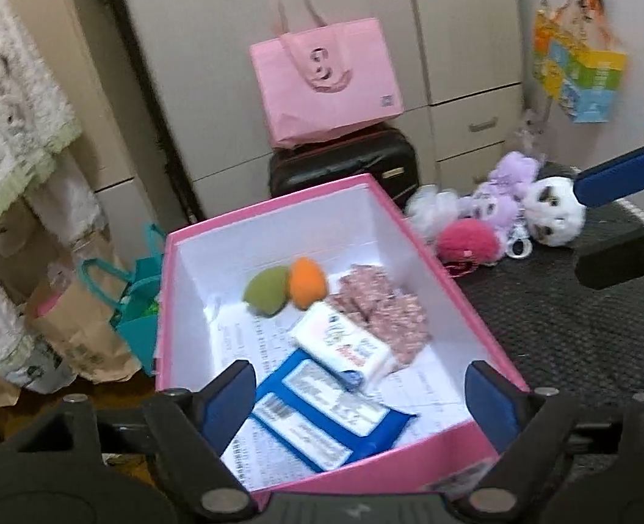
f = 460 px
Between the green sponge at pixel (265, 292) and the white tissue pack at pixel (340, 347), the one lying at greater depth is the green sponge.
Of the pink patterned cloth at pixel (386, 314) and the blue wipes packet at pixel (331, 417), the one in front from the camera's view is the blue wipes packet.
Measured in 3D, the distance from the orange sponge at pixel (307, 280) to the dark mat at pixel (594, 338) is 0.279 meters.
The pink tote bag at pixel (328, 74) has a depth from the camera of 1.001 meters.
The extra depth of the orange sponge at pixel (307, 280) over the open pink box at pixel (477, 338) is 0.187 meters.
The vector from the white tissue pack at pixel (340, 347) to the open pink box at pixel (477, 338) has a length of 0.137 meters.
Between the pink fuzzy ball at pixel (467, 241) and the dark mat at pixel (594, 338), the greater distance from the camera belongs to the pink fuzzy ball.
